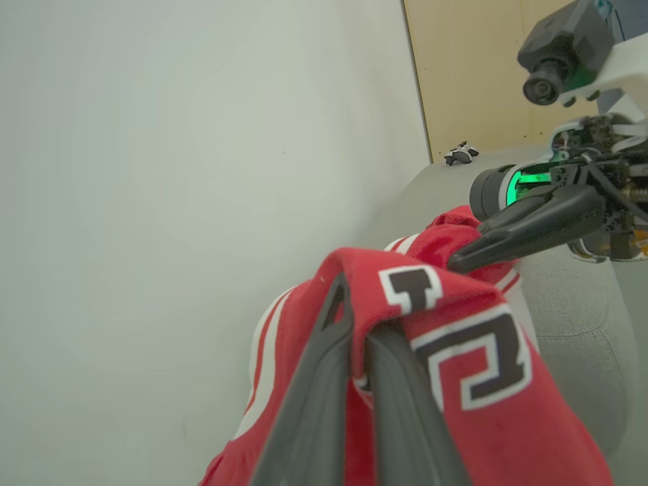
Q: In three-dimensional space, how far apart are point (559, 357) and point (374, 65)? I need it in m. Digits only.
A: 1.525
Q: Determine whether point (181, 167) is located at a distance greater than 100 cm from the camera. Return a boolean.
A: false
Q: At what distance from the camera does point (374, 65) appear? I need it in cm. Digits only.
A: 155.9
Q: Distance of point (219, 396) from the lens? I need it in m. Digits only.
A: 0.790
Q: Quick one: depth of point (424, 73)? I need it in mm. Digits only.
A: 2082
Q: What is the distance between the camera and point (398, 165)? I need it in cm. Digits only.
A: 170.7
